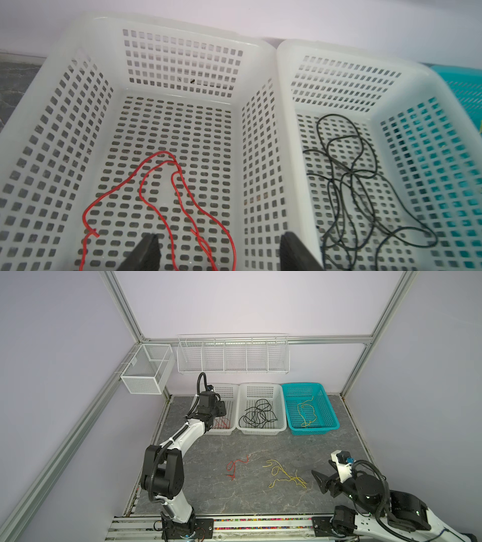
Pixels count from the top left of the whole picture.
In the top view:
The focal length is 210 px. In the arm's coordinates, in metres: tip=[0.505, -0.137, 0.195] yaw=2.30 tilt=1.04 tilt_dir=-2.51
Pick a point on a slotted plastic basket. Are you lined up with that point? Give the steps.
Slotted plastic basket: pixel (15, 152)
Going straight down, the gripper lands at: (189, 261)
Error right in the image: about -0.156 m
Error up in the image: about 0.071 m
Image right, in the arm's axes = (cos(yaw), sin(yaw)) = (cos(2.30), sin(2.30)) = (-0.666, 0.746)
Image up, in the arm's axes = (-sin(yaw), cos(yaw)) = (-0.746, -0.666)
Move = error right * image right + error up * image up = -0.156 * (-0.666, 0.746) + 0.071 * (-0.746, -0.666) = (0.051, -0.164) m
New position = tip + move = (0.505, -0.137) + (0.051, -0.164) = (0.556, -0.301) m
Distance to move = sqrt(0.051^2 + (-0.164)^2) = 0.172 m
Lined up (within 0.02 m)? 0.172 >= 0.02, so no
